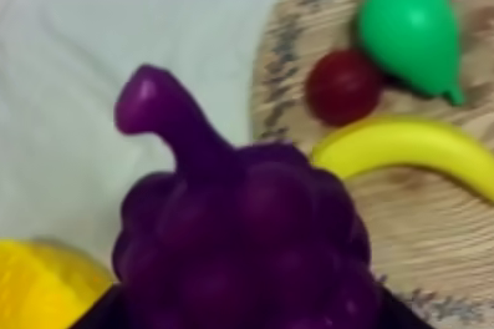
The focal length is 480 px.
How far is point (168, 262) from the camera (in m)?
0.10
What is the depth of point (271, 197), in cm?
9.9
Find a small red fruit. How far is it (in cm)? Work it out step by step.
Location: (344, 84)
Opposite edges: (317, 62), (368, 114)
Span in pixels = √((368 − 317)² + (114 − 62)²) = 73 px
True span ≈ 4.9 cm
Depth = focal length × true span / span in pixels = 480 × 4.9 / 73 = 32.2 cm
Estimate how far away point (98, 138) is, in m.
0.40
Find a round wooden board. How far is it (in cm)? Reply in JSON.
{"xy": [480, 262], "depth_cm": 32.7}
